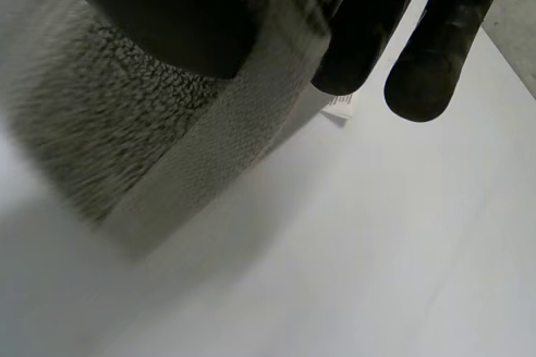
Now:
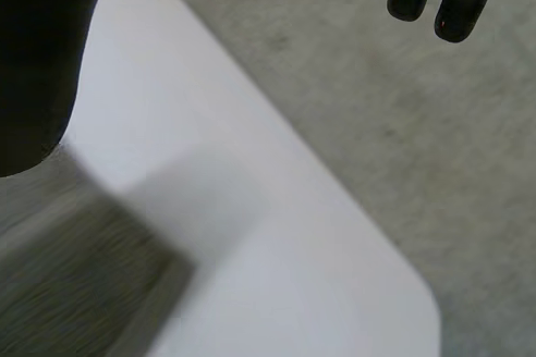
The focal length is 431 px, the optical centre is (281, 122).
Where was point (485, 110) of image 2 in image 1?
out of view
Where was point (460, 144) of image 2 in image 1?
out of view
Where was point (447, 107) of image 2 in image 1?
out of view
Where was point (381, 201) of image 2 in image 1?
out of view
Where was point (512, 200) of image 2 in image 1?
out of view
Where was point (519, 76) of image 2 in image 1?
out of view
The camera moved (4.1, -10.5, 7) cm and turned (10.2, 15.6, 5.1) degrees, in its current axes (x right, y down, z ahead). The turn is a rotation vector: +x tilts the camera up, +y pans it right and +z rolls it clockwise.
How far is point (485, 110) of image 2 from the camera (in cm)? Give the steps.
In image 1: out of view, so can't triangulate
Depth by eye ≈ 54.9 cm
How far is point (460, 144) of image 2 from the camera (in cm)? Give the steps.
In image 1: out of view, so can't triangulate
Depth by eye ≈ 57.0 cm
